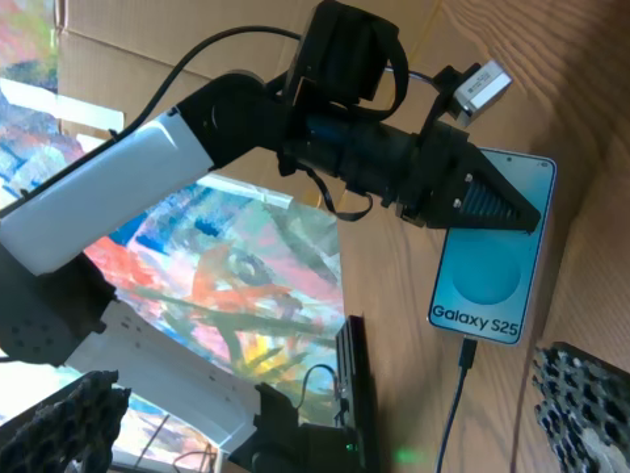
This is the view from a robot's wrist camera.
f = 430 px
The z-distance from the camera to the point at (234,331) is 127cm.
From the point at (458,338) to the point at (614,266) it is 17cm.
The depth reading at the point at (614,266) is 27cm.
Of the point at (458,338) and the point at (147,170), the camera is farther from the point at (458,338).
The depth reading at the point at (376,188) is 33cm.
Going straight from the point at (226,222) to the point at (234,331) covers 40cm.
